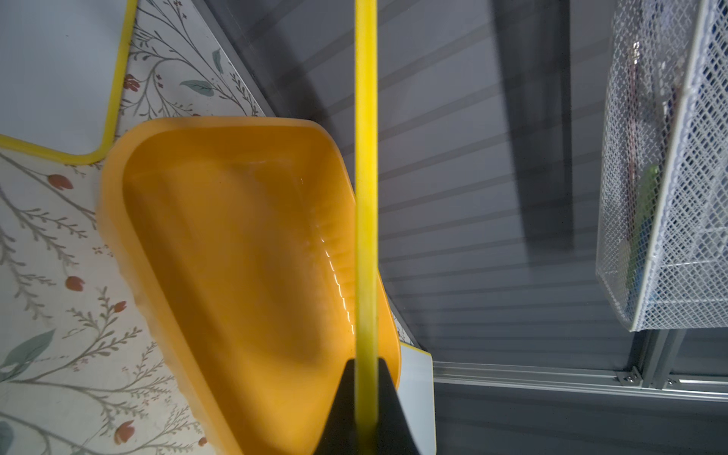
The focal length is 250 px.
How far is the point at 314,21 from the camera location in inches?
11.58

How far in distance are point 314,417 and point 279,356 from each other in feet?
0.312

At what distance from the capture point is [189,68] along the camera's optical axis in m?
0.252

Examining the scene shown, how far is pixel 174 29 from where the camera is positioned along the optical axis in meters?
0.245

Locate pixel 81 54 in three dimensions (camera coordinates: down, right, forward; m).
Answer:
(-0.115, -0.200, 0.180)

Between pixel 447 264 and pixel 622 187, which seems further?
pixel 447 264

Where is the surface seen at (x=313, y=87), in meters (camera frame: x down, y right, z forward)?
(-0.175, -0.067, 0.341)

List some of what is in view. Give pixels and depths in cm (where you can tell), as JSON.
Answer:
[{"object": "whiteboard", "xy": [366, 158]}, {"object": "storage box", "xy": [236, 236], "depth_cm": 25.2}]

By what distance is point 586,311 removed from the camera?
0.465 metres

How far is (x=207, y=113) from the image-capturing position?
260 mm

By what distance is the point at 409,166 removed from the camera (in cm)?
37.6

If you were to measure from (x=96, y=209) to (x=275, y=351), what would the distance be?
0.617 ft

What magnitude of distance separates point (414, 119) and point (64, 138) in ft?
1.050

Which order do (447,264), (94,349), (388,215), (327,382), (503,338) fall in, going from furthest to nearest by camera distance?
(503,338) > (447,264) > (388,215) > (327,382) > (94,349)

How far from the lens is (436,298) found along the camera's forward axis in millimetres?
551

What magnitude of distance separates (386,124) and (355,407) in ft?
1.090

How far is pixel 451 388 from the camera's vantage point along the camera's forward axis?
69.0 cm

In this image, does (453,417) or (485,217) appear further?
(453,417)
